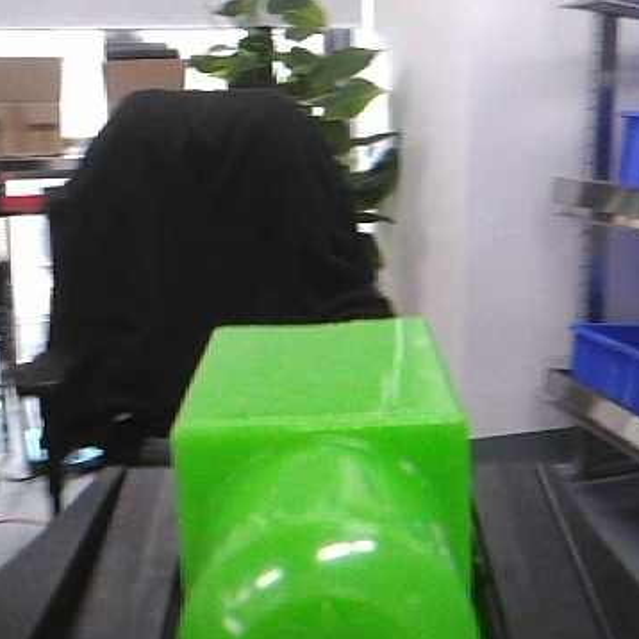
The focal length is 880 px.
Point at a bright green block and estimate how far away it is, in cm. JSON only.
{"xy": [322, 450], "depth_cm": 8.8}
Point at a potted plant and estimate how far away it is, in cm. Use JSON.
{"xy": [270, 58], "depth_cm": 270.1}
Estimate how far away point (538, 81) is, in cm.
233.8
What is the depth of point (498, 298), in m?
2.43
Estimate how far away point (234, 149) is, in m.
1.65
